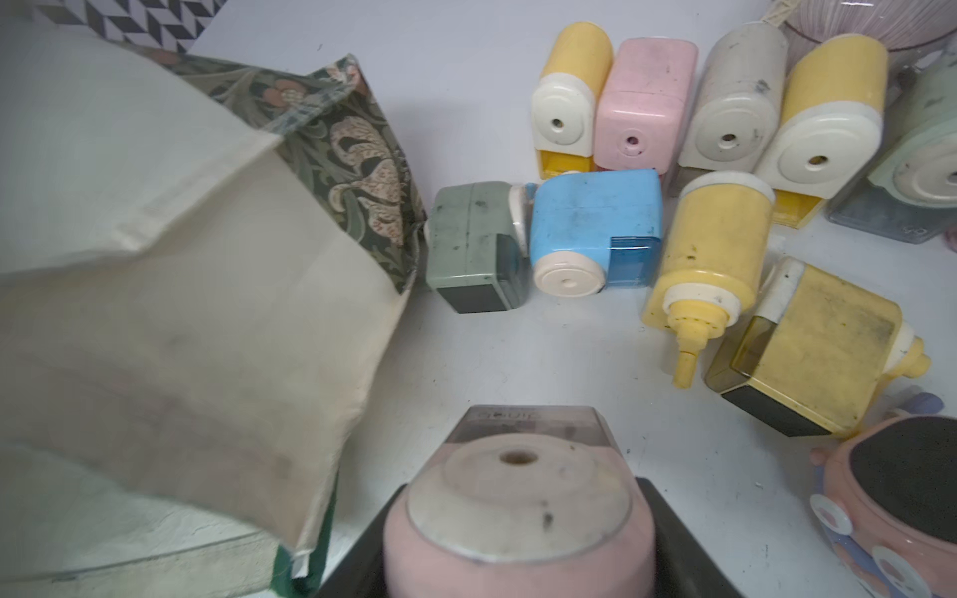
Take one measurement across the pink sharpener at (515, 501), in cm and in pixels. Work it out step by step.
Real size ≈ 5.5 cm
Edges: (394, 501), (647, 501)
Apparent size = 647 − 394 = 253 px
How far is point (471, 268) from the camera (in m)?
0.204
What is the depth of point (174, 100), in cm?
13.8
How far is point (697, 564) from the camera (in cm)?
6.2
